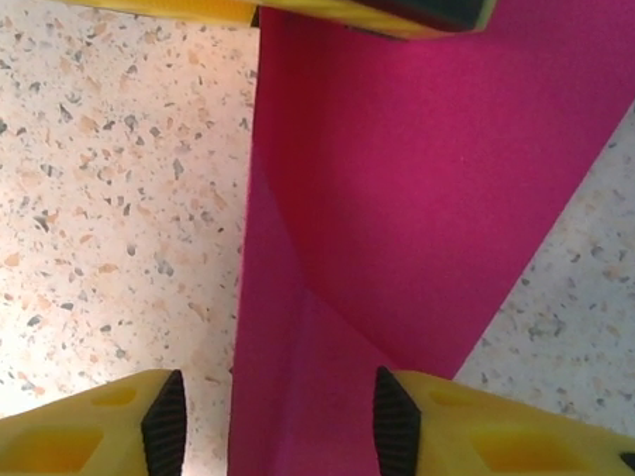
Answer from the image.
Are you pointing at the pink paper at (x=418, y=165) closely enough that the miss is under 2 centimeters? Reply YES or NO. NO.
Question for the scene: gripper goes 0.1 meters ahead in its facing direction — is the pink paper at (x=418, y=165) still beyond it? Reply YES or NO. NO.
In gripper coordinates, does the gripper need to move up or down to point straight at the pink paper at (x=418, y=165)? Up.
